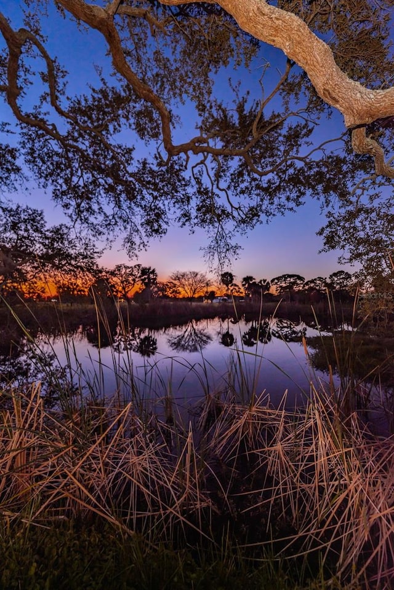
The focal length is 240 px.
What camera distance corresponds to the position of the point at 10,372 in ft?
17.5

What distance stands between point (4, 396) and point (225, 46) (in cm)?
839

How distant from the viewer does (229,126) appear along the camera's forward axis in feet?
23.1

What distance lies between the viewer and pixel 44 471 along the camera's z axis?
74.2 inches

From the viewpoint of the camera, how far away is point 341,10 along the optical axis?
4922mm

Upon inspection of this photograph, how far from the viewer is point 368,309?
5.16 metres

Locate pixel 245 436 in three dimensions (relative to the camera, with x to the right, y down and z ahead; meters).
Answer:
(0.61, 1.75, 3.00)

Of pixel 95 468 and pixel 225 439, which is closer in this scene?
pixel 95 468

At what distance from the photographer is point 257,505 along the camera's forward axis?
1957mm

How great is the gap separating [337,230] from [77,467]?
6510 mm

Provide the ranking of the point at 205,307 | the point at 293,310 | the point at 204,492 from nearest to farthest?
1. the point at 204,492
2. the point at 293,310
3. the point at 205,307

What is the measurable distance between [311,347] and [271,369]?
10.8ft

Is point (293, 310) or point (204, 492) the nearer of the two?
point (204, 492)

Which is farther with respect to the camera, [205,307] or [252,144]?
[205,307]

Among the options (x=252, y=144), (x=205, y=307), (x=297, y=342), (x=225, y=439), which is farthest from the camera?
(x=205, y=307)

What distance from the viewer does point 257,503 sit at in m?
2.04

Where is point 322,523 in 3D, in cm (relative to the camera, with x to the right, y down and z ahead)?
(96, 175, 185)

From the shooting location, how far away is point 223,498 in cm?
209

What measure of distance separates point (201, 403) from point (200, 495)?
194 cm

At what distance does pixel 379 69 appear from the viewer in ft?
16.9

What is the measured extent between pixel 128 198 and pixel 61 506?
291 inches

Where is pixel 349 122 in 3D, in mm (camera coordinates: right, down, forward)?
(2154, -2442, 3420)

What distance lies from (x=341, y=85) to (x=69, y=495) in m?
5.34
